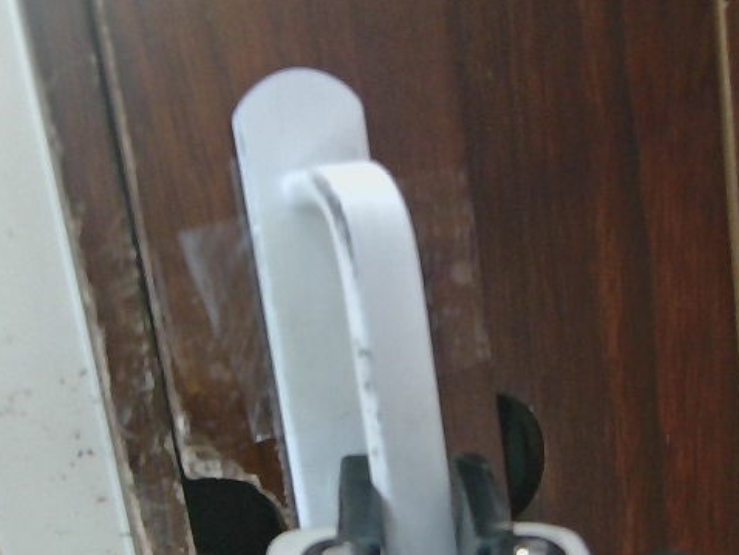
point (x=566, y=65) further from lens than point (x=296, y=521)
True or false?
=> True.
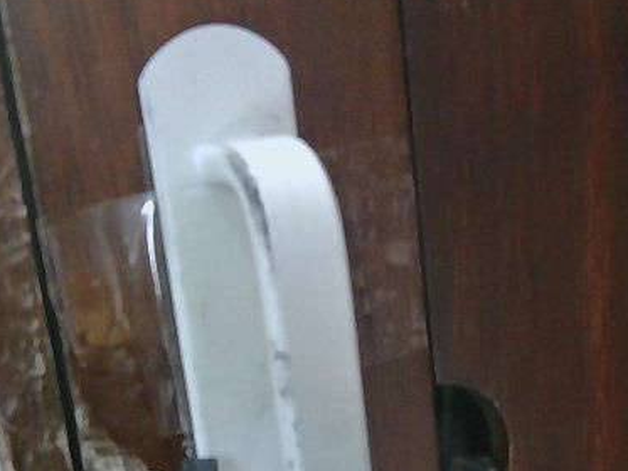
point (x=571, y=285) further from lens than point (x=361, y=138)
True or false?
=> True.
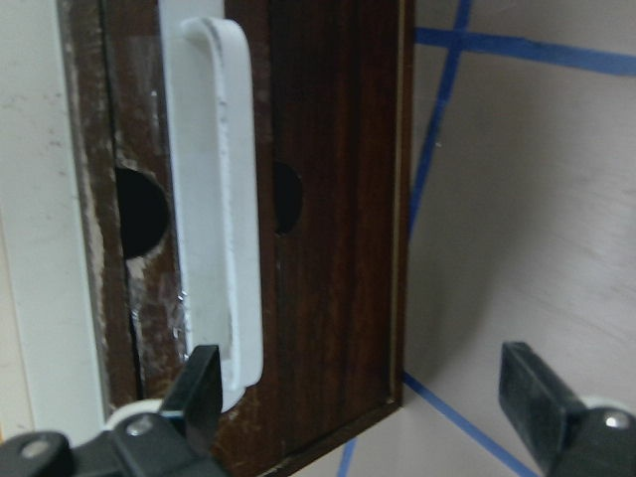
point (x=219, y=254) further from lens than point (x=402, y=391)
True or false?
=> False.
